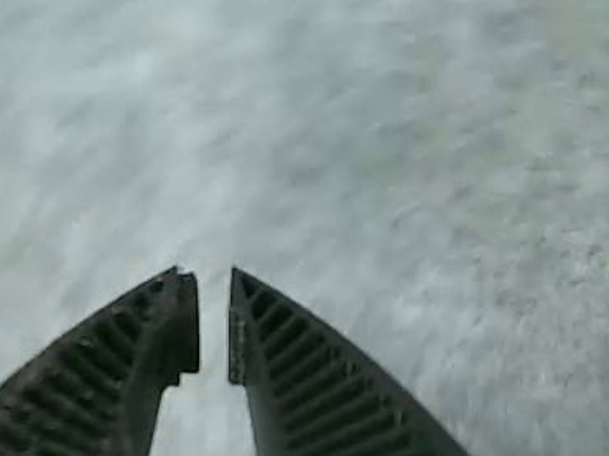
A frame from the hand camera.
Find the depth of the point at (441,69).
171 mm.
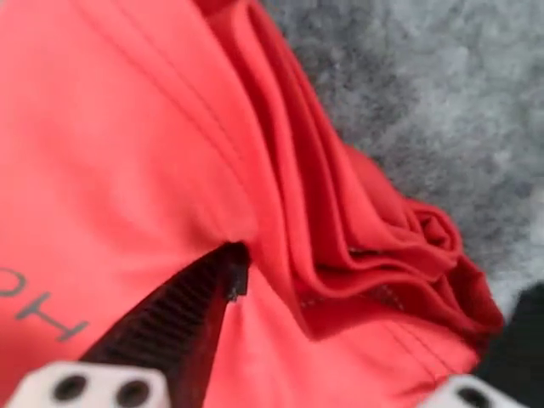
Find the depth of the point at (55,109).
109 mm.
